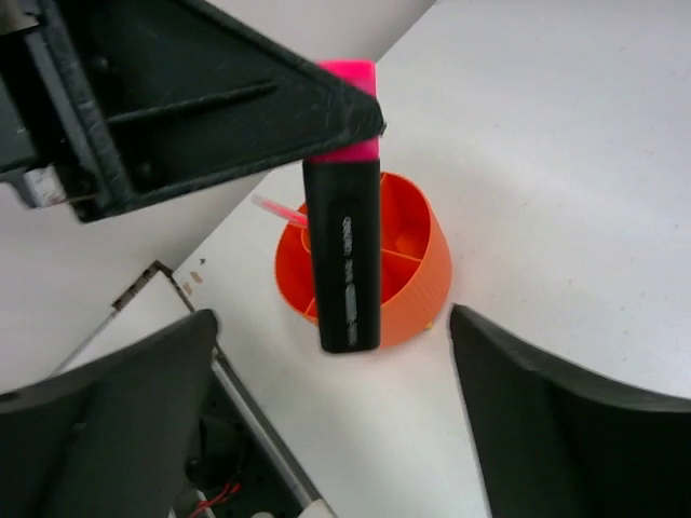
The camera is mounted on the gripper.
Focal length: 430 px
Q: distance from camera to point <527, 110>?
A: Approx. 46.4 centimeters.
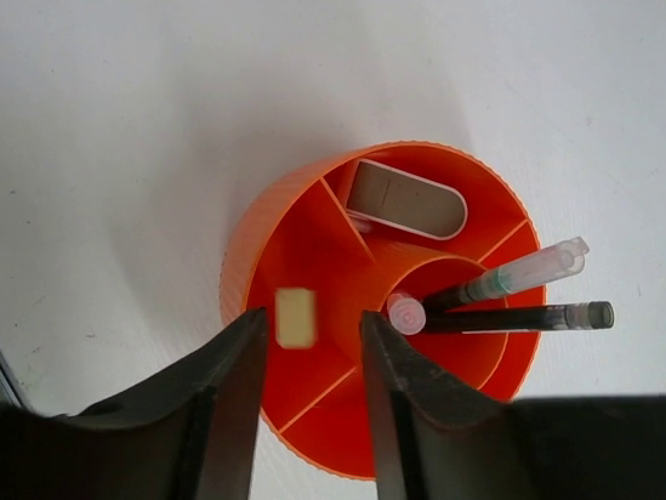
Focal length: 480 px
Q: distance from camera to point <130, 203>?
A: Approx. 24.2 centimeters.
